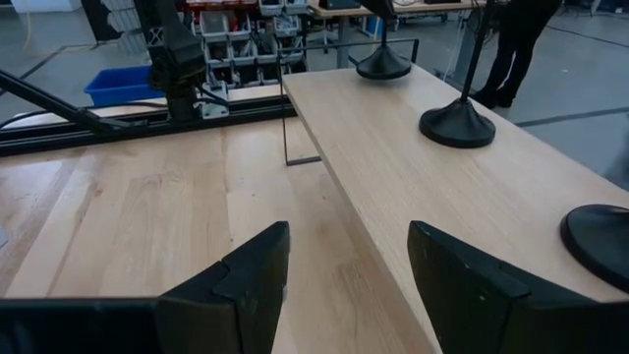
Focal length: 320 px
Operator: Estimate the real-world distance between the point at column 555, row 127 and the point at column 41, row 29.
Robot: roughly 569.3 centimetres
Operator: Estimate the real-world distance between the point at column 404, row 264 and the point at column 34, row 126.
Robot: roughly 72.0 centimetres
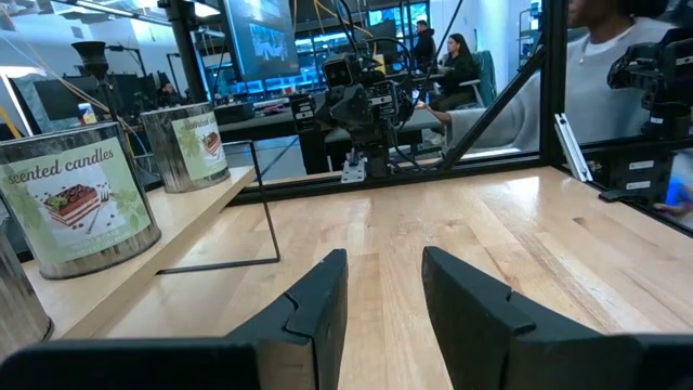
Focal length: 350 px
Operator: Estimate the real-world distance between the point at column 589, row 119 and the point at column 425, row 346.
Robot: roughly 77.5 centimetres
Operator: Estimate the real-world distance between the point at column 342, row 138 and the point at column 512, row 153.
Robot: roughly 48.9 centimetres
